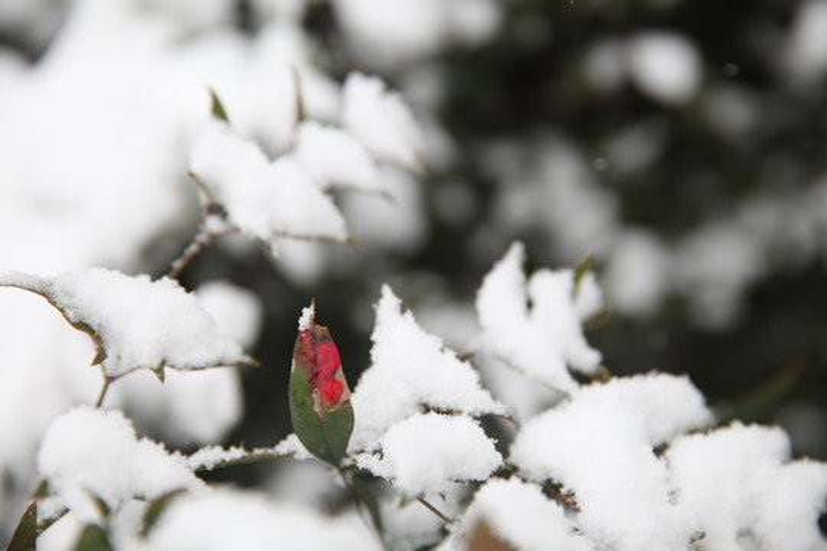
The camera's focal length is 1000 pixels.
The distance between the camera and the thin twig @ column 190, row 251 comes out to 29 centimeters.
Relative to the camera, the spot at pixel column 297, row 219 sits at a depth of 29 centimeters.
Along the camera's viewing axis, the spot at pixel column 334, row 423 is 24 centimeters out.
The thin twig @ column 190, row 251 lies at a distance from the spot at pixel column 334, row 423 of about 8 centimeters.
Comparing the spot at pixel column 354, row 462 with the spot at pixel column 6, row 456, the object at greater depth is the spot at pixel column 6, row 456.
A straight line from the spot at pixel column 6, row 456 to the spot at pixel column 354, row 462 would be 21 centimeters long.
